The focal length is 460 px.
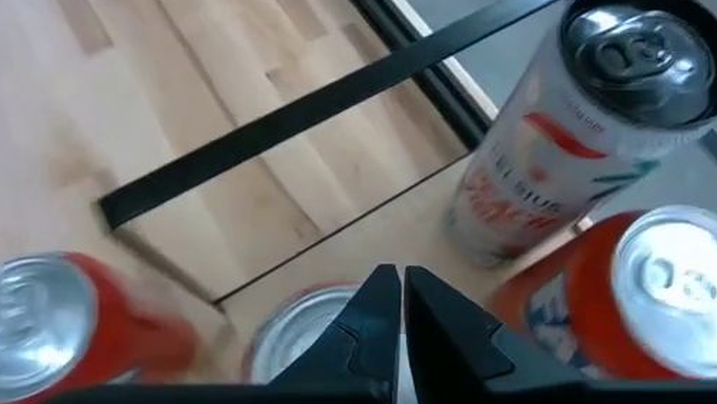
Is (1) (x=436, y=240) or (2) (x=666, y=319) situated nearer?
(2) (x=666, y=319)

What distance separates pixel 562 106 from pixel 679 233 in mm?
61

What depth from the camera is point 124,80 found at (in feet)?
1.177

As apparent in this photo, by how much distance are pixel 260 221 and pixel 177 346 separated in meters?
0.099

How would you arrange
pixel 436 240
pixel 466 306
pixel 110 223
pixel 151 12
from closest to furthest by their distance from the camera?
pixel 466 306 < pixel 110 223 < pixel 436 240 < pixel 151 12

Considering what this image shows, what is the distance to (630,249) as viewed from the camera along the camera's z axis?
0.147m

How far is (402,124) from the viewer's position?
0.353m

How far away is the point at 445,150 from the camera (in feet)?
1.136

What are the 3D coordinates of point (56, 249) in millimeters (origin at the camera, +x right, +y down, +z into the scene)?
(-200, 31, 307)

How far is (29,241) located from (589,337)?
0.335 meters

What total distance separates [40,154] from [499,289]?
0.325m

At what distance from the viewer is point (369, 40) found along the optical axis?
0.382m

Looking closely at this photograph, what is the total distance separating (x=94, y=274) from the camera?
18.6 centimetres

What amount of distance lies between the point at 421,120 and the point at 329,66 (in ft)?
0.280

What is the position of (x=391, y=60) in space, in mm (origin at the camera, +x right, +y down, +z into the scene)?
(11, -46, 154)

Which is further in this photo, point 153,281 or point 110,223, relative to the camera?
point 153,281

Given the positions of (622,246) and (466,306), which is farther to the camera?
(622,246)

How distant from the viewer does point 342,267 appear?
264 mm

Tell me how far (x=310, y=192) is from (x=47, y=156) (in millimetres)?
189

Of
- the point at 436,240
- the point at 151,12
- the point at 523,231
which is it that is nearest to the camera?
the point at 523,231

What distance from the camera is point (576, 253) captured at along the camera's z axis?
0.539 ft

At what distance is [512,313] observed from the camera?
0.691 feet

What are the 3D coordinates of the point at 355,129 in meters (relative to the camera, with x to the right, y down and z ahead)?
(-0.002, -0.054, 0.350)
